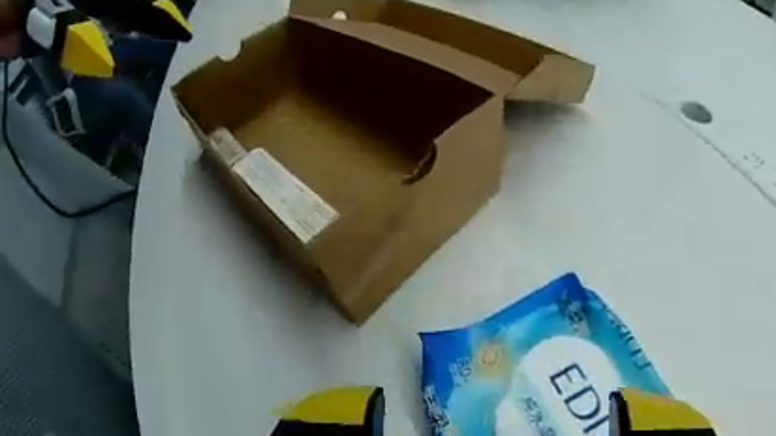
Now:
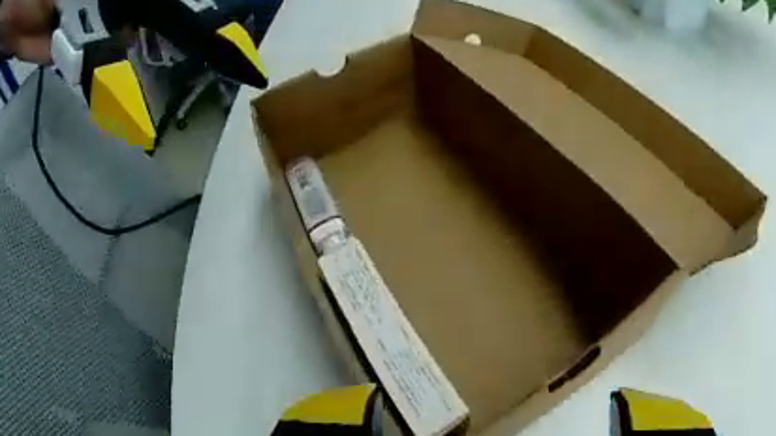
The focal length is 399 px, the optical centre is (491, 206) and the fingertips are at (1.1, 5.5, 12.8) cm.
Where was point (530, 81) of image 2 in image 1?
[390, 34]
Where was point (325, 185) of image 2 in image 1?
[238, 139]
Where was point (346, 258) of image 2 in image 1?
[251, 158]
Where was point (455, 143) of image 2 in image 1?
[333, 98]
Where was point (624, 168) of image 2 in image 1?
[465, 65]
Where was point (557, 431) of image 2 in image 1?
[441, 269]
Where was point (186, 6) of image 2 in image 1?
out of view
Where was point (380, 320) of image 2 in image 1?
[280, 186]
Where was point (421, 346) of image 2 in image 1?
[313, 194]
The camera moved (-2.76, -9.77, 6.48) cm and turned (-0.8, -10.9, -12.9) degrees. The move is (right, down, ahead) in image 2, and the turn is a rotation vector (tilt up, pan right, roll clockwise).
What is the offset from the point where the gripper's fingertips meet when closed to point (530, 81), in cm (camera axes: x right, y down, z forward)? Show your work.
Same point in image 1: (390, 34)
Lens distortion: too large to triangulate
Depth: about 33.9 cm
Right of the camera: about 3.4 cm
Down from the camera: about -11.0 cm
From the fingertips = (right, down, depth) - fingertips = (3.4, -11.0, 33.9) - (1.1, 5.5, 12.8) = (2.3, -16.5, 21.1) cm
Would closing now pinch that exact spot? no
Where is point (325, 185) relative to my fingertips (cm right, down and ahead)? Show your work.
Same point in image 1: (238, 139)
Lens distortion: too large to triangulate
Depth: about 29.4 cm
Right of the camera: about -13.0 cm
Down from the camera: about -1.7 cm
From the fingertips = (right, down, depth) - fingertips = (-13.0, -1.7, 29.4) - (1.1, 5.5, 12.8) = (-14.1, -7.2, 16.6) cm
Would closing now pinch that exact spot? no
